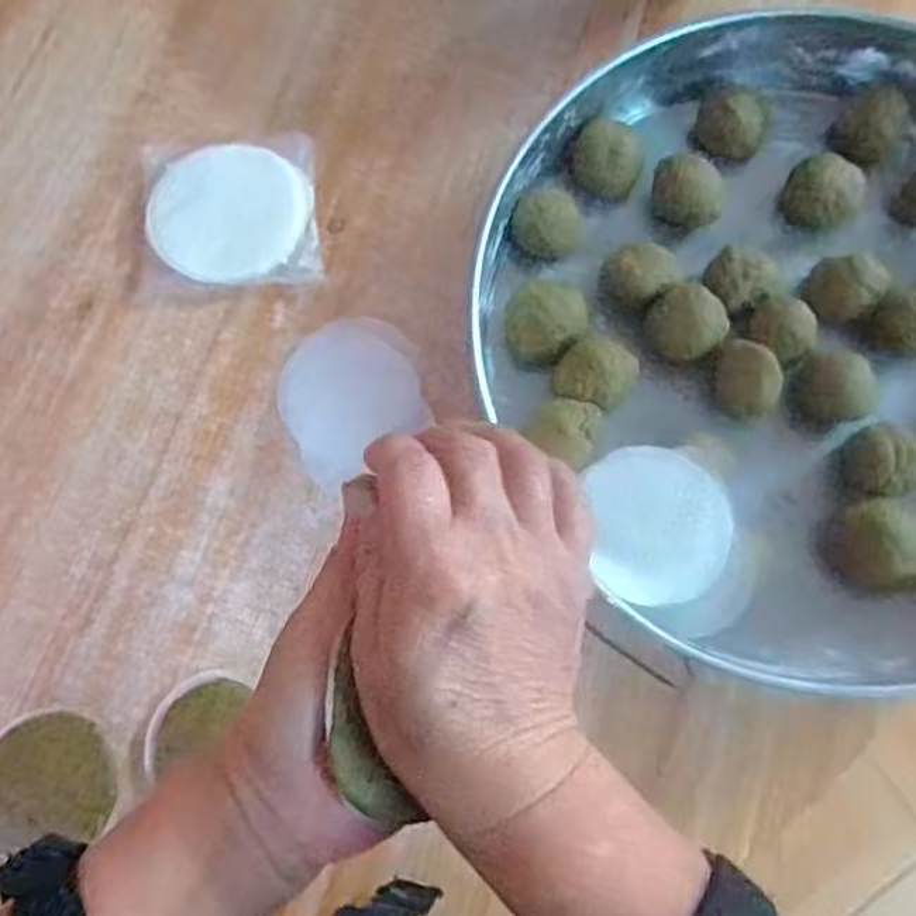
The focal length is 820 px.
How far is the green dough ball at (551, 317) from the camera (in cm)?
53.6
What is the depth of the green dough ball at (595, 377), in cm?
52.8
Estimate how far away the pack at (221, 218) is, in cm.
57.7
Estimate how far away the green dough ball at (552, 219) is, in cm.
55.6
